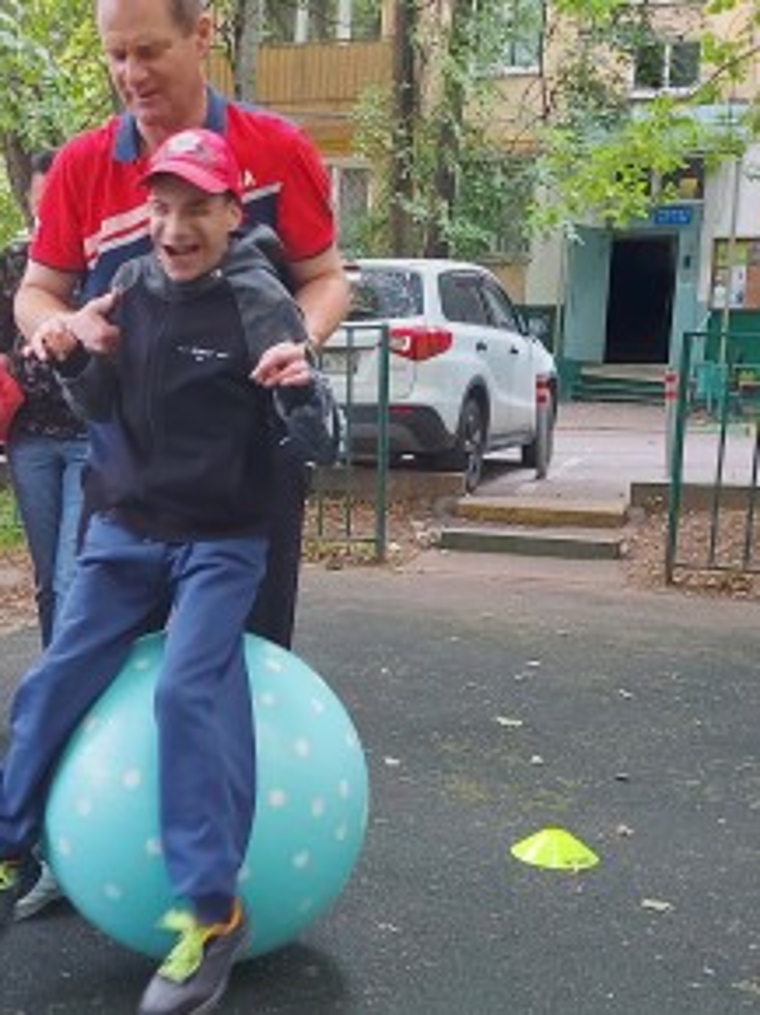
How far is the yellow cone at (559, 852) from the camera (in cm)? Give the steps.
Opposite edges: (510, 848), (599, 858)
Real size ≈ 25.1 cm
Size in pixels = √((599 − 510)² + (858 − 848)²) = 90 px
Focal length ≈ 1440 px
Depth = focal length × real size ÷ size in pixels = 1440 × 25.1 ÷ 90 = 401.6 cm
